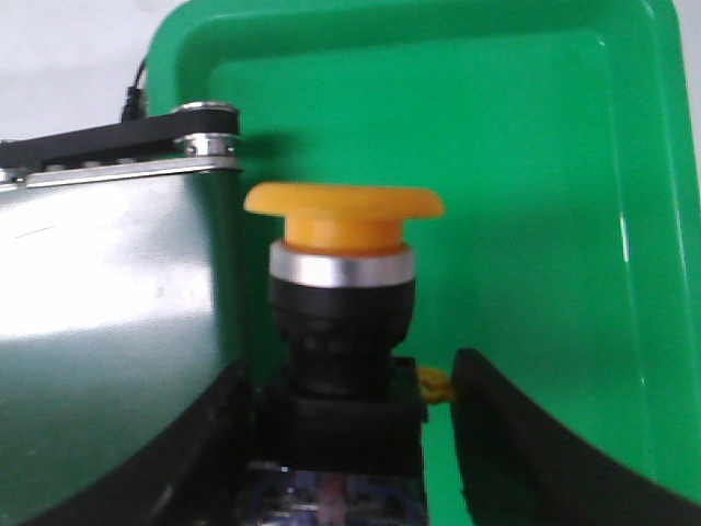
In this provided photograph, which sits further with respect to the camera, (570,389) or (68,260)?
(570,389)

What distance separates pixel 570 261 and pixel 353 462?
228mm

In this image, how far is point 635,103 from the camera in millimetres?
278

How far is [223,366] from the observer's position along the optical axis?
210 millimetres

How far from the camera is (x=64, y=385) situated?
0.205 m

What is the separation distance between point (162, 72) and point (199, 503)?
0.227 m

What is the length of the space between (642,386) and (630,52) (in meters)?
0.173

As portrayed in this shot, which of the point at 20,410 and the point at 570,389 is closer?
the point at 20,410

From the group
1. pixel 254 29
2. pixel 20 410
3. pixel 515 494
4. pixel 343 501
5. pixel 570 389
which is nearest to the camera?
pixel 515 494

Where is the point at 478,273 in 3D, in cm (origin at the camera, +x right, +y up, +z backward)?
(6.9, -1.2, -28.4)

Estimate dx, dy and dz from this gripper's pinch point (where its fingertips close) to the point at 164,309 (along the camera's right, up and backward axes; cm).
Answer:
(-7.3, 0.9, -9.2)

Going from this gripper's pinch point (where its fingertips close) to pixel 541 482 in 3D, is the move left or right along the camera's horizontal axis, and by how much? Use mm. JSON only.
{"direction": "right", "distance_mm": 22}

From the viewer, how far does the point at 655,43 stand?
0.265m

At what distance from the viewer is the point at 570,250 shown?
0.943 feet

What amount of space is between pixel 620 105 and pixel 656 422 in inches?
6.51

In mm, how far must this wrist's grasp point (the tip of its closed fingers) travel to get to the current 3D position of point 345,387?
22

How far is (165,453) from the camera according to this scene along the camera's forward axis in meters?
0.077

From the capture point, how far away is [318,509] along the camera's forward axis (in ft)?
0.302

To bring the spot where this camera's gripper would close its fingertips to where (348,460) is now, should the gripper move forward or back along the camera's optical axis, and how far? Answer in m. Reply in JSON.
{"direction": "back", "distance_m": 0.022}

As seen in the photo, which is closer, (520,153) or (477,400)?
(477,400)

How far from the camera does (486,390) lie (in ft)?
0.318

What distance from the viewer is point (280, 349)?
10.79 inches

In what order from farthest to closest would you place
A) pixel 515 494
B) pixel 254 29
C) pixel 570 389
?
pixel 570 389 → pixel 254 29 → pixel 515 494

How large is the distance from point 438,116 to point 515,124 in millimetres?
41

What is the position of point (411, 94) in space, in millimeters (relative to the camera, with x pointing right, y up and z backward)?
(34, 82, -284)

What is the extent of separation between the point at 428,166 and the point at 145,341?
6.42 inches

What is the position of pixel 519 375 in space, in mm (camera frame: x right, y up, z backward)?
(90, -65, -283)
